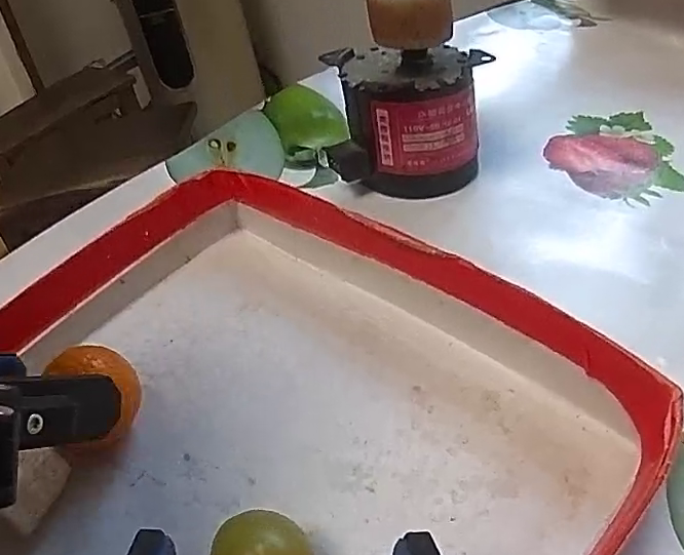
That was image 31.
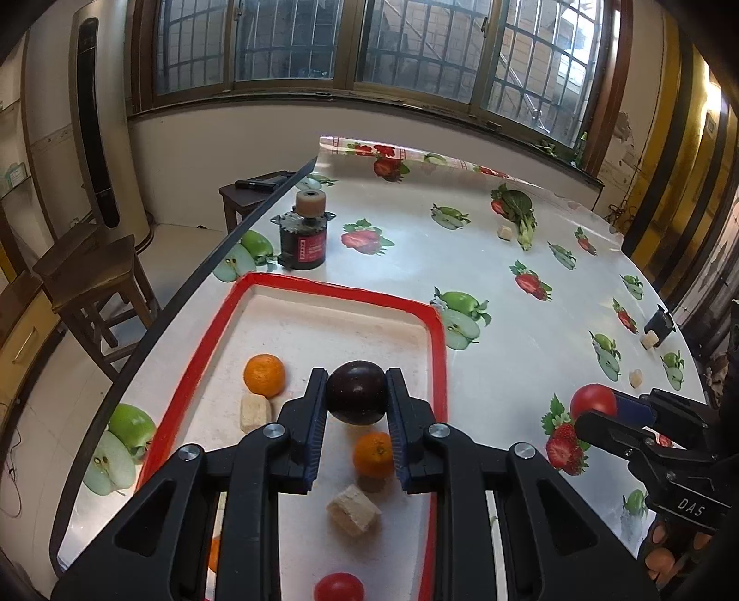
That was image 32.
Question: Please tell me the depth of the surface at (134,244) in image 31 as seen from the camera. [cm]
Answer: approx. 24.6 cm

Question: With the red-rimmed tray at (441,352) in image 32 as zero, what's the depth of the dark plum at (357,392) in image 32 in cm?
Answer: approx. -13.8 cm

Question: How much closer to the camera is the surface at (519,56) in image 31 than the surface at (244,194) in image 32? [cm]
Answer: 68.2 cm

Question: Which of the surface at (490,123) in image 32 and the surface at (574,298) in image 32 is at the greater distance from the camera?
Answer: the surface at (490,123) in image 32

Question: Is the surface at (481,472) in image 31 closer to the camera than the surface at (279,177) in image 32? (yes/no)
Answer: yes

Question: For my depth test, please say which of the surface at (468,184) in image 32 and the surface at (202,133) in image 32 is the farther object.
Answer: the surface at (202,133) in image 32

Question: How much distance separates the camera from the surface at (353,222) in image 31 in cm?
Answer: approx. 21.6 cm

